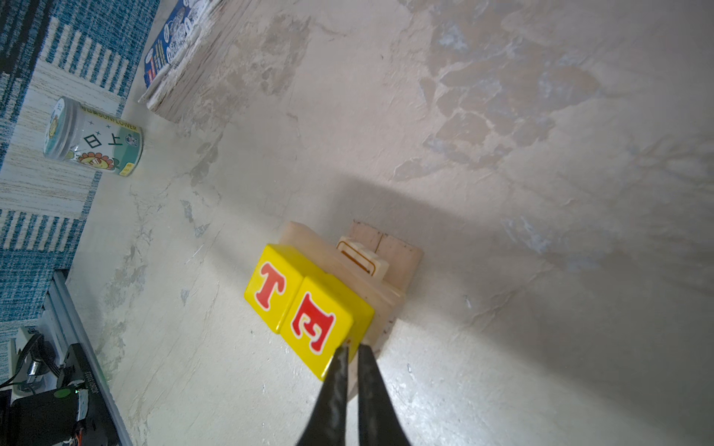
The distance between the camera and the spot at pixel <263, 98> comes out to 0.265 m.
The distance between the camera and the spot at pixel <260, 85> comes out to 0.271 m.
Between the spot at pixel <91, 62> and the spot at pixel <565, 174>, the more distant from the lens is the spot at pixel <91, 62>.
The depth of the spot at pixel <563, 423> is 0.119 m.
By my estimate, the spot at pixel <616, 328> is 0.115 m from the camera.
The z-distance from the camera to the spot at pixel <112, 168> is 0.384 m.
